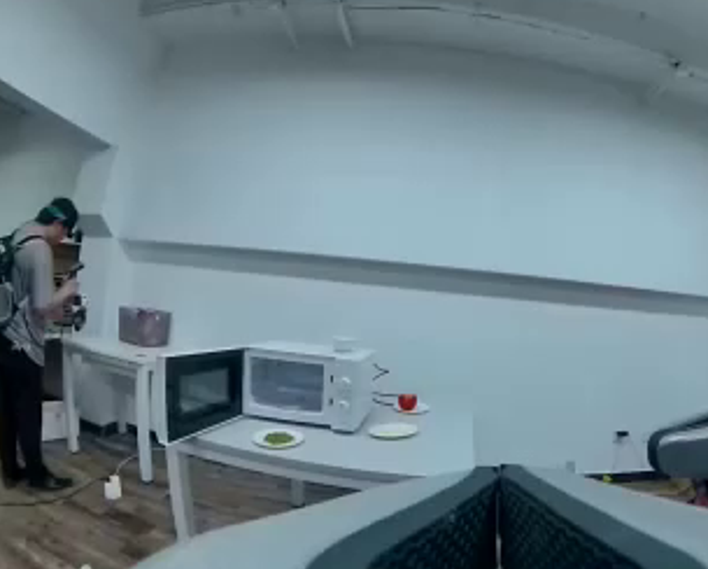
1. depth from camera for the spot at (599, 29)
About 1586 millimetres.
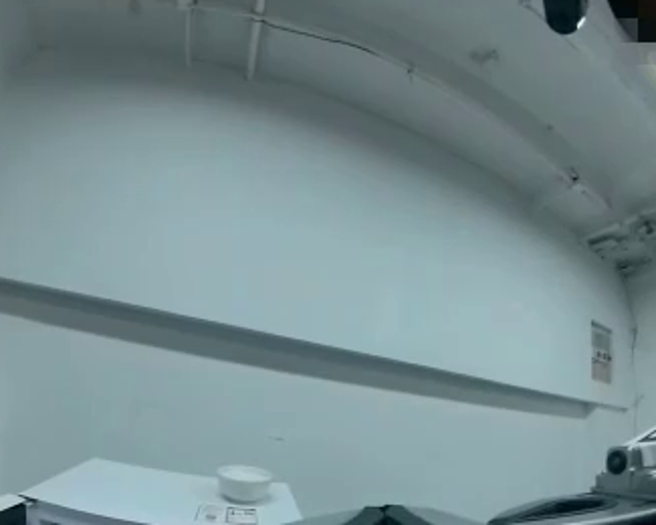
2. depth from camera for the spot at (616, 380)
About 1990 millimetres.
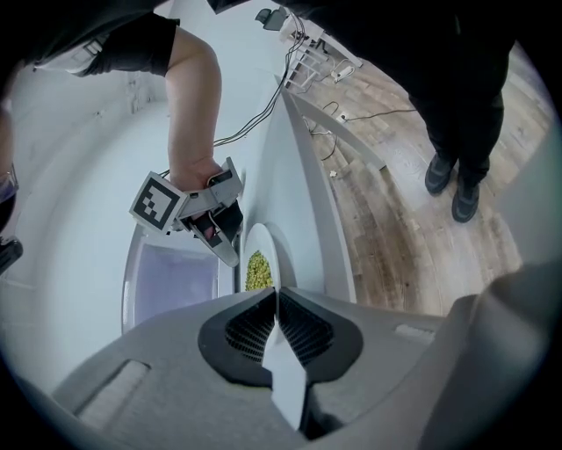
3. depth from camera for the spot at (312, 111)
About 423 millimetres.
